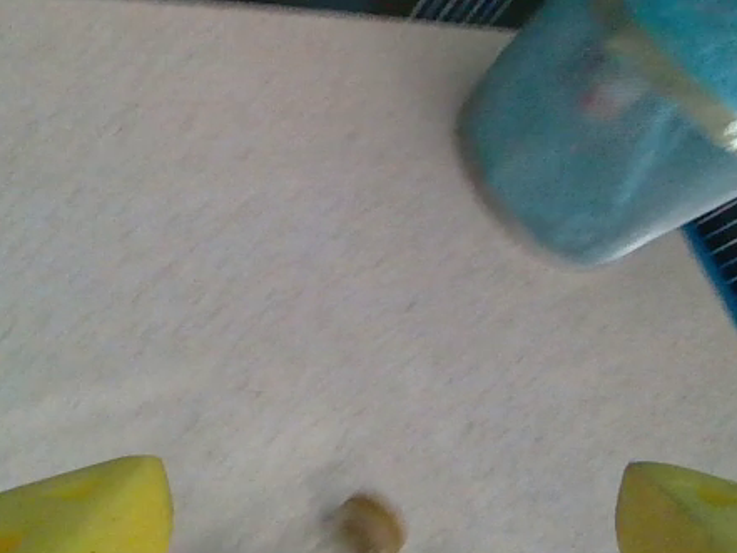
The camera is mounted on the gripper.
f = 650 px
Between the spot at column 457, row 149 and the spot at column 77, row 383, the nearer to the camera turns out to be the spot at column 77, row 383.
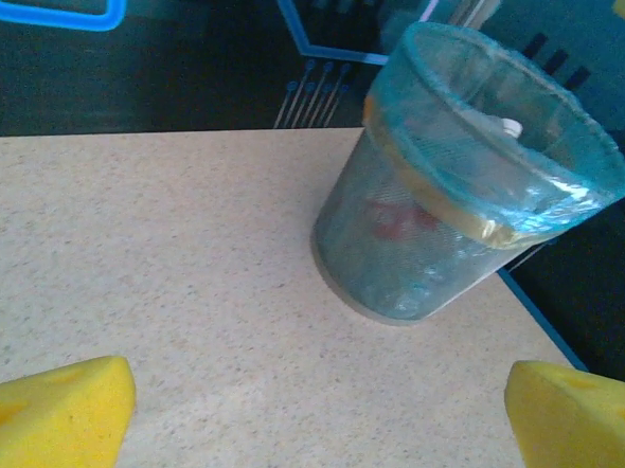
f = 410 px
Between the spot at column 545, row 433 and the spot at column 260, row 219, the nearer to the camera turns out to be the spot at column 545, row 433.
